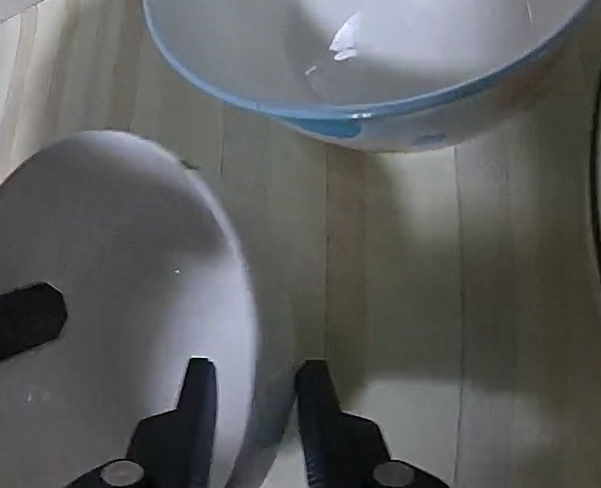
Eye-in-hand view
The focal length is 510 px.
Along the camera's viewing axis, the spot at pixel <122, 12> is 8 inches out.
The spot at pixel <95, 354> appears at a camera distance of 6 inches.
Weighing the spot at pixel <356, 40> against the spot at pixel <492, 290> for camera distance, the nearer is the spot at pixel <492, 290>.
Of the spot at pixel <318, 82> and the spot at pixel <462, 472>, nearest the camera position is the spot at pixel <462, 472>.
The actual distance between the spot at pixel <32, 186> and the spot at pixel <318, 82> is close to 4 inches.
